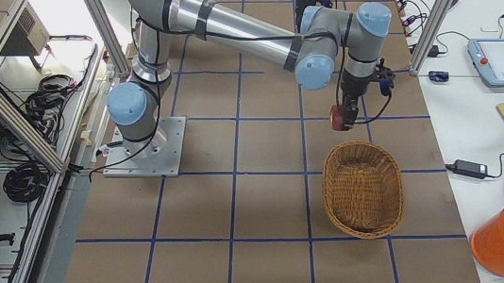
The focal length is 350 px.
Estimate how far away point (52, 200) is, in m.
1.911
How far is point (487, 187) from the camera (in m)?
1.238
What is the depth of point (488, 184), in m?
1.245
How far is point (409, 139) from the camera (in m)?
1.252
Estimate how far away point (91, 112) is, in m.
2.350
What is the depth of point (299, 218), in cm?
109.9
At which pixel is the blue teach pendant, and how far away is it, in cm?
(500, 62), 151.4 cm
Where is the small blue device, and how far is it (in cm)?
(433, 75), 149.4 cm
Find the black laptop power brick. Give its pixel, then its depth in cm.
(475, 170), 124.8 cm
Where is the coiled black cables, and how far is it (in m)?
(24, 182), 1.992 m
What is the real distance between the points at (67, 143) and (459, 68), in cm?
212.4
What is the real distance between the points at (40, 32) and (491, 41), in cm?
261.8
